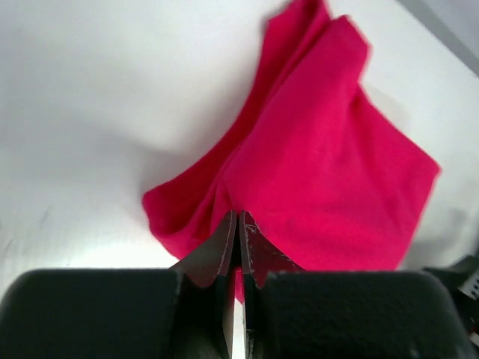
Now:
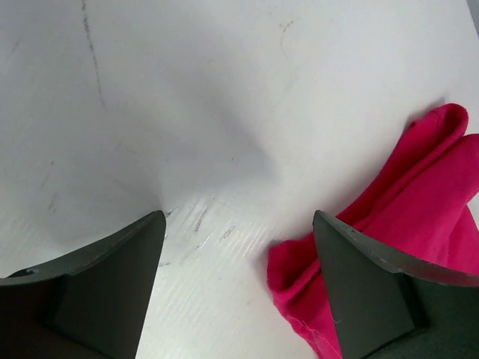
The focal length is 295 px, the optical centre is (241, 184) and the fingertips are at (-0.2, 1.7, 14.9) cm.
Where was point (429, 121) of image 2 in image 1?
[287, 14]
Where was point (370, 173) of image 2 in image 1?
[240, 88]
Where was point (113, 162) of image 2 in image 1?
out of view
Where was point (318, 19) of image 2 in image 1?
out of view
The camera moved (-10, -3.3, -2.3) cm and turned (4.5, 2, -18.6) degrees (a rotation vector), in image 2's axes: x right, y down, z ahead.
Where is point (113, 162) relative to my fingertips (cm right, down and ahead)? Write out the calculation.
In image 1: out of view, so can't triangulate
Depth ~ 13.6 cm
Right of the camera = (x - centre x) * depth / focal length = (113 - 241) * 13.6 / 295 = -5.9 cm
Down from the camera = (y - centre y) * depth / focal length = (162 - 184) * 13.6 / 295 = -1.0 cm
From the fingertips = (right, down, depth) - fingertips = (-5.9, -1.0, 13.6) - (-0.2, 1.7, 14.9) = (-5.7, -2.7, -1.3) cm
Between the fingers? no
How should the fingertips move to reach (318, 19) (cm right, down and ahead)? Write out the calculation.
In image 1: out of view, so can't triangulate
Depth ~ 15.8 cm
Right of the camera ~ 4.2 cm
Down from the camera ~ -9.0 cm
From the fingertips = (right, down, depth) - fingertips = (4.2, -9.0, 15.8) - (-0.2, 1.7, 14.9) = (4.4, -10.7, 0.9) cm
Between the fingers? no
